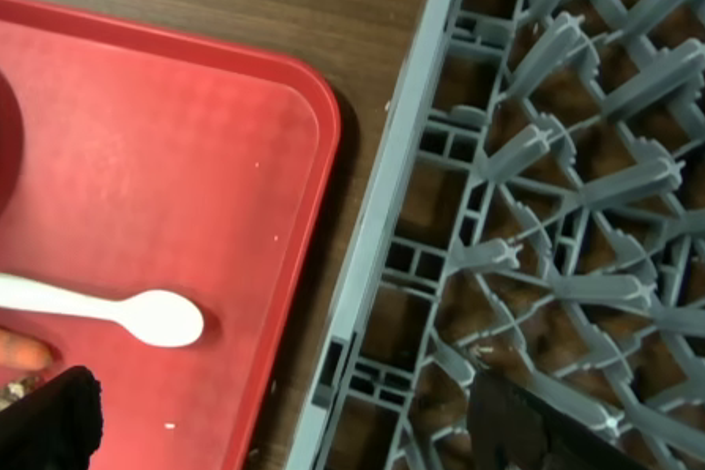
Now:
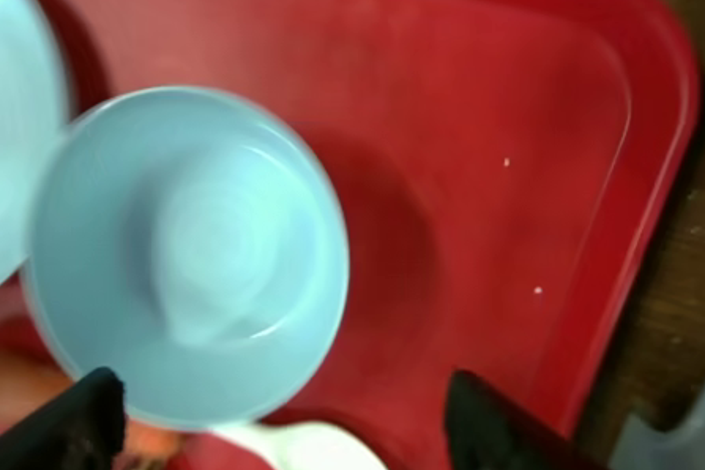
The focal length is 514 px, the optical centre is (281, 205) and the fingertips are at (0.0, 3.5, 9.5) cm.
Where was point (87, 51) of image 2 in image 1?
[8, 100]
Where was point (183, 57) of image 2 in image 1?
[71, 104]
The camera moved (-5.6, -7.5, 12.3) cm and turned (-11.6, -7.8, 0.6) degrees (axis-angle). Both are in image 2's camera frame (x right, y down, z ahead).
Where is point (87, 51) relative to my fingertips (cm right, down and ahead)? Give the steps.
Same point in image 1: (8, 100)
Lens distortion: small
Corrected for the turn = (8, 100) rotated by (11.6, 7.8, -0.6) degrees = (77, -2)
Parallax in y = -2 - 51 = -53 px
Pixels from centre = -2 - 205 = -207 px
Depth = (focal length * move down - pixels from centre * move ahead) / parallax = (514 * (-7.5) - (-207) * 12.3) / (-53) = (-3855 - (-2546.1)) / (-53) = -1308.9 / (-53) = 24.7 cm
Right of the camera = (x - centre x) * depth / focal length = (87 - 281) * 24.7 / 514 = -9.3 cm
Down from the camera = (y - centre y) * depth / focal length = (51 - 205) * 24.7 / 514 = -7.4 cm
From the fingertips = (right, down, depth) - fingertips = (-9.3, -7.4, 24.7) - (0.0, 3.5, 9.5) = (-9.3, -10.9, 15.2) cm
Would closing now pinch that exact spot? no
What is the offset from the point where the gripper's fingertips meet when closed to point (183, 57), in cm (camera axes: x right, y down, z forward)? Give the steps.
Same point in image 1: (71, 104)
Lens distortion: small
Corrected for the turn = (71, 104) rotated by (11.6, 7.8, -0.6) degrees = (137, -1)
Parallax in y = -1 - 57 = -58 px
Pixels from centre = -1 - 205 = -206 px
Depth = (focal length * move down - pixels from centre * move ahead) / parallax = (514 * (-7.5) - (-206) * 12.3) / (-58) = (-3855 - (-2533.8)) / (-58) = -1321.2 / (-58) = 22.8 cm
Right of the camera = (x - centre x) * depth / focal length = (183 - 281) * 22.8 / 514 = -4.3 cm
Down from the camera = (y - centre y) * depth / focal length = (57 - 205) * 22.8 / 514 = -6.6 cm
From the fingertips = (right, down, depth) - fingertips = (-4.3, -6.6, 22.8) - (0.0, 3.5, 9.5) = (-4.3, -10.1, 13.3) cm
Would closing now pinch that exact spot? no
